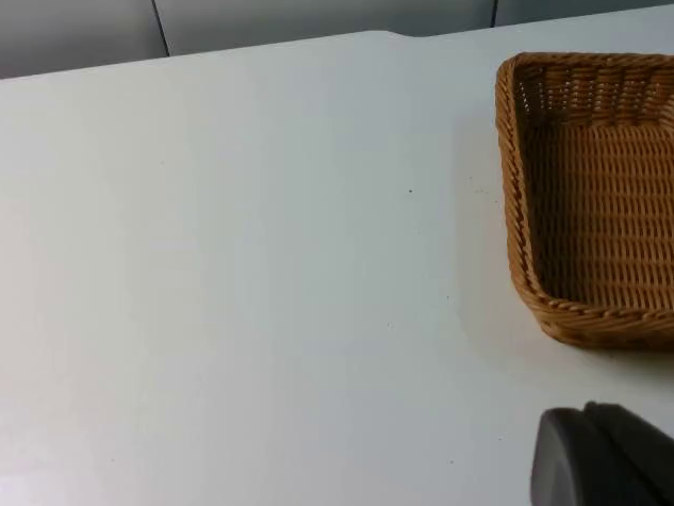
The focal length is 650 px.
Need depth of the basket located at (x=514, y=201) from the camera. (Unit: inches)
19.2

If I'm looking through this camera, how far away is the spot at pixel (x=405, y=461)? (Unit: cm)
41.7

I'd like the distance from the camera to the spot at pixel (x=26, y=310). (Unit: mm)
517

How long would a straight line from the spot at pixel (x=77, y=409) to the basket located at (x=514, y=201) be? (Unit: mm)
346

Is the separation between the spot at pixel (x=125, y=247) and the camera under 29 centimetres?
no

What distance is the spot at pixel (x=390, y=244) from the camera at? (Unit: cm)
54.2

